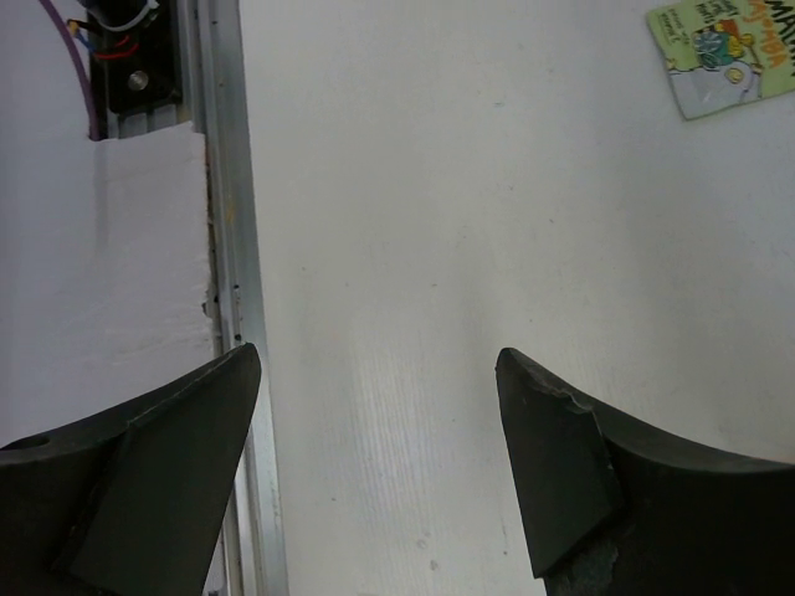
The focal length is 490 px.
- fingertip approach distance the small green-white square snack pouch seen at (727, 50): 0.262 metres
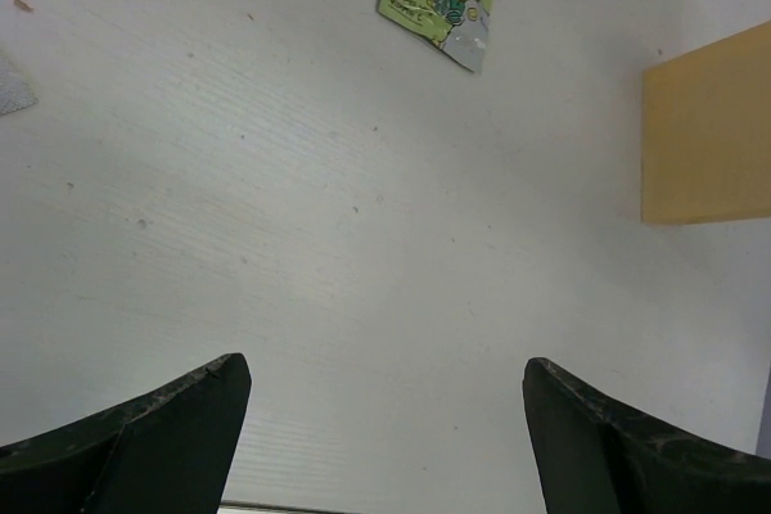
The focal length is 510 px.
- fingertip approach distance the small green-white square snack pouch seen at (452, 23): 0.298 metres
